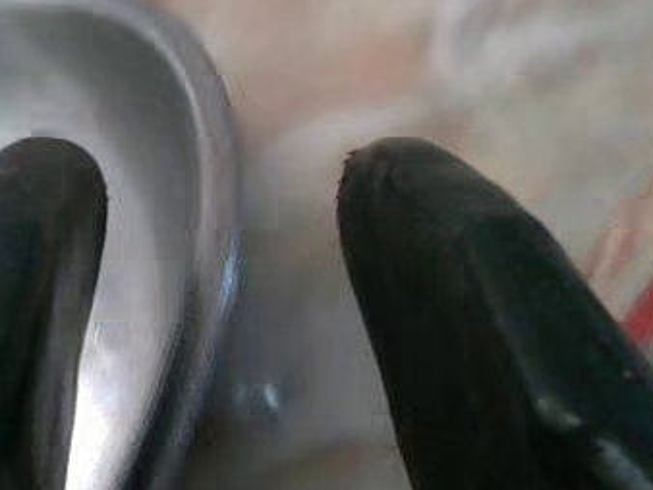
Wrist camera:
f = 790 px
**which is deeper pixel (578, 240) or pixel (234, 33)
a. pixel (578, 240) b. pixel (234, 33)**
b

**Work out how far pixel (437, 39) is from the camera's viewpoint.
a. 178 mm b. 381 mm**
a

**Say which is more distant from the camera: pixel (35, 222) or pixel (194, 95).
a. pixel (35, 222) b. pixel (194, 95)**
b

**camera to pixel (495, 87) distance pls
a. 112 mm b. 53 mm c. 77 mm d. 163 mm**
d

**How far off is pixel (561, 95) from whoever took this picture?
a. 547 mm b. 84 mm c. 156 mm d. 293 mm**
c

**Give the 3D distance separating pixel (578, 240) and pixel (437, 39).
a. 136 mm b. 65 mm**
b

